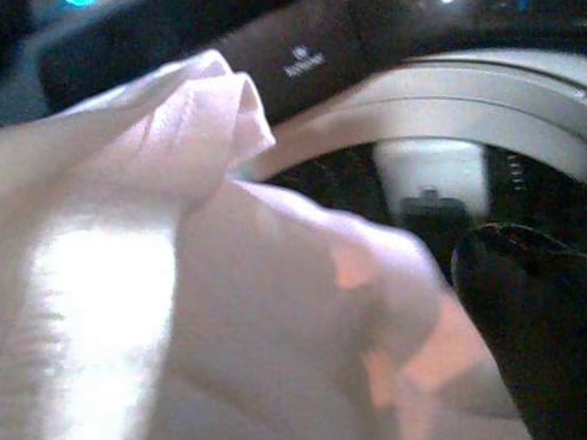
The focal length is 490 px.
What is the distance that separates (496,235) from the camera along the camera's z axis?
0.092 metres

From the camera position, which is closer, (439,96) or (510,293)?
(510,293)

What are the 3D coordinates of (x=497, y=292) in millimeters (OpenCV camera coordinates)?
(35, 12, 84)

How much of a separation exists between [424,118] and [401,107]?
22mm

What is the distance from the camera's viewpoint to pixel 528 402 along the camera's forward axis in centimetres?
7.7

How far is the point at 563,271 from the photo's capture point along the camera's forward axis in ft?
0.231

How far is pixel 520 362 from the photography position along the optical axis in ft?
0.256

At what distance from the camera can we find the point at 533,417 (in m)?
0.077

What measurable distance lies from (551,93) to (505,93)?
3.5 cm

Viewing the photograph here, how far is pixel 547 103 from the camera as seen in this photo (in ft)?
1.093

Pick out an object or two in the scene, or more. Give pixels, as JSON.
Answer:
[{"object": "cloth", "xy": [152, 317]}]

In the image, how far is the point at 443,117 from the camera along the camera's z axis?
1.320ft

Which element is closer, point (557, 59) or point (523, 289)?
point (523, 289)

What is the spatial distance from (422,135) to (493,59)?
9.8 centimetres

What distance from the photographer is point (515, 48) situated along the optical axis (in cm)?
33.5

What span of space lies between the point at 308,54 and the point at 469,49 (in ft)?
0.388

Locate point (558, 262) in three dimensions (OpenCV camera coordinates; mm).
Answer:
(39, 6, 72)
